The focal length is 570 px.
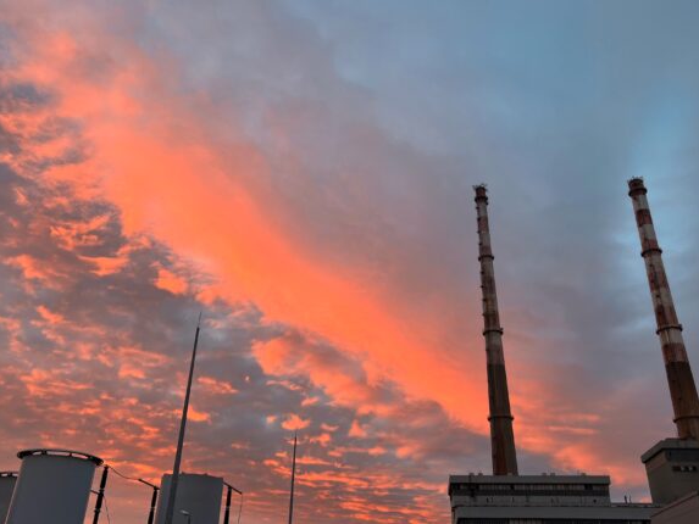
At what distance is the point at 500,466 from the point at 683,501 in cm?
4602

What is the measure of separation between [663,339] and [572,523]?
27371 mm

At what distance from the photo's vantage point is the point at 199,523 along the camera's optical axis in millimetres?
49921

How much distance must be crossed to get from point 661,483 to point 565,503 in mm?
12609

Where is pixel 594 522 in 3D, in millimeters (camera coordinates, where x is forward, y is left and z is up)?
(69140, -30372, -32174)

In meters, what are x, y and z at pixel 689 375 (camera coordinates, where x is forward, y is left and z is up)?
(72.10, -44.25, -14.79)

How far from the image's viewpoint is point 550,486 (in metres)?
76.3

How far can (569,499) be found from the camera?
7604 cm

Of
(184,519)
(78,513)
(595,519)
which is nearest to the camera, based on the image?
(78,513)

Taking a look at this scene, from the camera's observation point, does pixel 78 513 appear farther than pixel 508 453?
No

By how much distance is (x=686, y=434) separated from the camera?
69747 mm

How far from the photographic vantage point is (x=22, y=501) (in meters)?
37.2

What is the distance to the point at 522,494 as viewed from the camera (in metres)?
75.6

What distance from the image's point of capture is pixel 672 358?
241 ft

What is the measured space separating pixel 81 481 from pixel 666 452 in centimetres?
6381

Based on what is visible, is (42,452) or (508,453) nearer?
(42,452)

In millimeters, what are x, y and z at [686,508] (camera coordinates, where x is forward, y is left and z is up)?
(32589, -19780, -14485)

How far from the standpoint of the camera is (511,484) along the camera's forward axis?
75.9m

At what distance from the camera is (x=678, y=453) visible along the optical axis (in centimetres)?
6735

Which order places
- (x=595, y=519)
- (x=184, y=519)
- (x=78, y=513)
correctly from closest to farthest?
(x=78, y=513) < (x=184, y=519) < (x=595, y=519)

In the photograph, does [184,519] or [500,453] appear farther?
[500,453]

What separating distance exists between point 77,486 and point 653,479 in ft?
220

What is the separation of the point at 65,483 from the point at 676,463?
65626 mm
